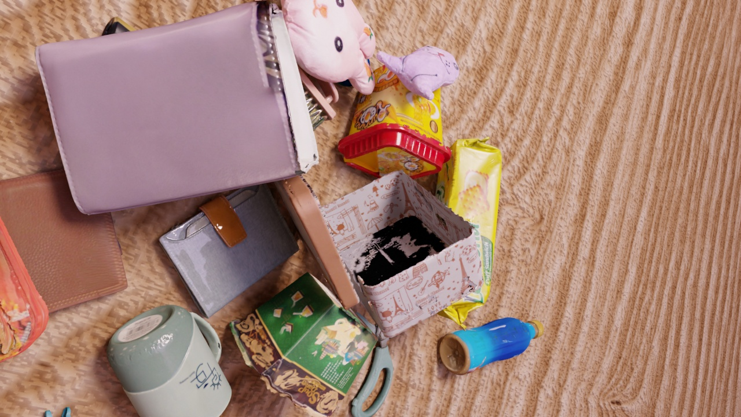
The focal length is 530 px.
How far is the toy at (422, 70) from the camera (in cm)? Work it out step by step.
Edge pixels: (379, 61), (456, 61)
Real span ≈ 9.0 cm
Span in the image = 456 - 379 = 77 px
Depth = focal length * real span / span in the image = 530 * 9.0 / 77 = 61.9 cm
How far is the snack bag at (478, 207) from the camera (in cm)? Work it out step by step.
Edge pixels: (472, 138), (458, 325)
Real span ≈ 25.1 cm
Span in the image = sqrt((472 - 458)^2 + (325 - 138)^2) = 188 px
Depth = focal length * real span / span in the image = 530 * 25.1 / 188 = 70.8 cm
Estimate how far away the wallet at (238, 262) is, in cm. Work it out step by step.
Edge pixels: (181, 278), (282, 216)
Real span ≈ 12.7 cm
Span in the image = sqrt((282 - 181)^2 + (278 - 216)^2) = 119 px
Depth = focal length * real span / span in the image = 530 * 12.7 / 119 = 56.6 cm
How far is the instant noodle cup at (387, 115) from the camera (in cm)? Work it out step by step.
Edge pixels: (338, 150), (450, 150)
Real span ≈ 14.1 cm
Span in the image = 450 - 338 = 112 px
Depth = focal length * real span / span in the image = 530 * 14.1 / 112 = 66.7 cm
